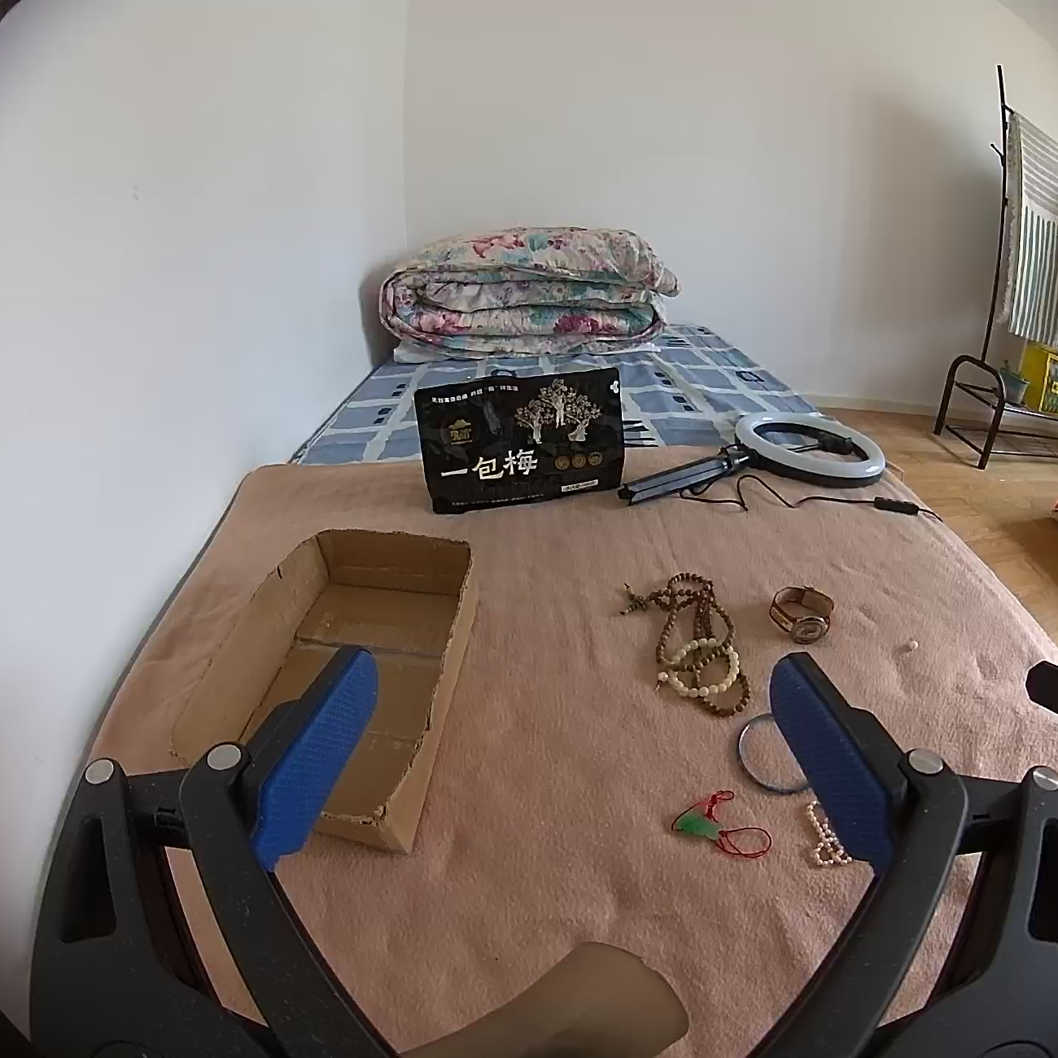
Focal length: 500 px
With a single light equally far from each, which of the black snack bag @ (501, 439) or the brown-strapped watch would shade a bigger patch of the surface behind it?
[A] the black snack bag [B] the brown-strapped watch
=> [A]
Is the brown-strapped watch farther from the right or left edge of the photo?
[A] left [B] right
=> [A]
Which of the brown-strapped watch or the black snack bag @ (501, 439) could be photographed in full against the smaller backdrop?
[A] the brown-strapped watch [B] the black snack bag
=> [A]
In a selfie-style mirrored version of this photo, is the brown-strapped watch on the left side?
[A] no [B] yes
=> [B]
